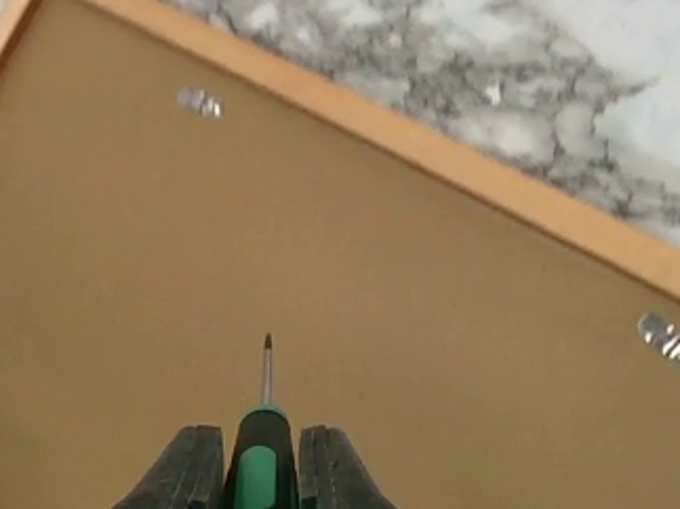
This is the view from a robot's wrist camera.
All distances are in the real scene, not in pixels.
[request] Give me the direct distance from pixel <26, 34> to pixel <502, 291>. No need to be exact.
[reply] 10 in
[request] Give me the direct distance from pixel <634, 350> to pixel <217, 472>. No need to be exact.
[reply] 8 in
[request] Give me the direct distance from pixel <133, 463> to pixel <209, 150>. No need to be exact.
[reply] 5 in
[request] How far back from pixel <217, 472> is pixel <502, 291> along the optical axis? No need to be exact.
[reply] 7 in
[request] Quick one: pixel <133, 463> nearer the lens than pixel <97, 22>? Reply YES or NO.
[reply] YES
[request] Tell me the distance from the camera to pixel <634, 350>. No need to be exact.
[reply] 11 in
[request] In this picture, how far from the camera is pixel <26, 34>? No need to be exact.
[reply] 16 in
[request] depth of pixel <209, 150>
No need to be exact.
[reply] 14 in
